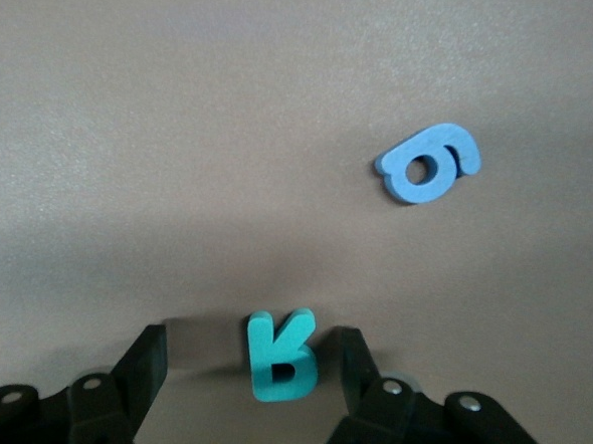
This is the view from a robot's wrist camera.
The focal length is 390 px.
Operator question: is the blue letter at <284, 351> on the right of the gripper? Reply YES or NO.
YES
